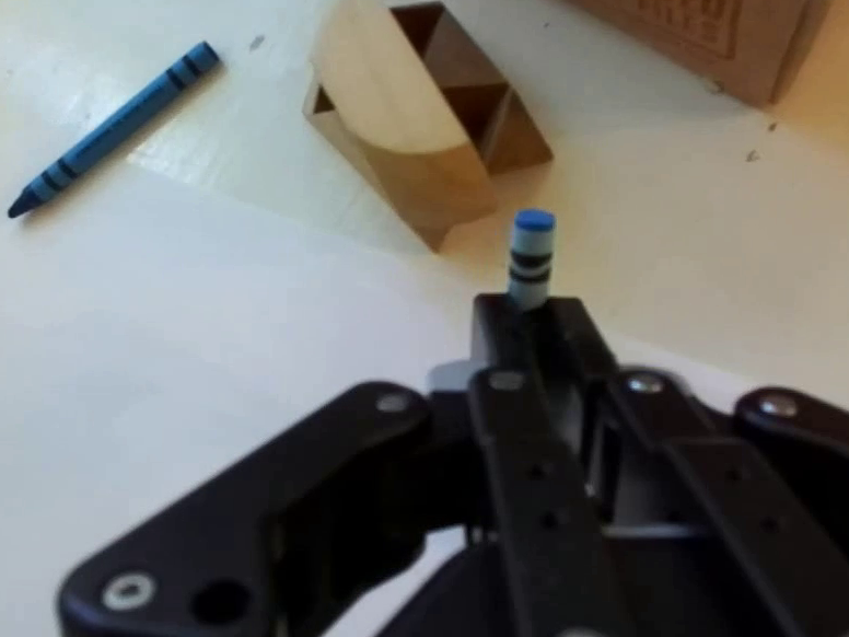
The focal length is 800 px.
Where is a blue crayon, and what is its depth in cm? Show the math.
Location: (196, 62)
Edge pixels: (10, 217), (213, 50)
Apparent size = sqrt((213 - 10)**2 + (217 - 50)**2) = 263 px
True size ~ 8.5 cm
Distance from the camera = focal length * true size / apparent size = 800 * 8.5 / 263 = 25.9 cm
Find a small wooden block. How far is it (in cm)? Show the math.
Location: (415, 106)
Edge pixels: (331, 14), (492, 191)
Apparent size = sqrt((492 - 331)**2 + (191 - 14)**2) = 239 px
True size ~ 6.0 cm
Distance from the camera = focal length * true size / apparent size = 800 * 6.0 / 239 = 20.1 cm
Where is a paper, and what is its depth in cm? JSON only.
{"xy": [124, 334], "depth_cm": 24.4}
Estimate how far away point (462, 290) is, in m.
0.219
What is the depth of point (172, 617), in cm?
8.1
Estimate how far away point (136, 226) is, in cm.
25.3
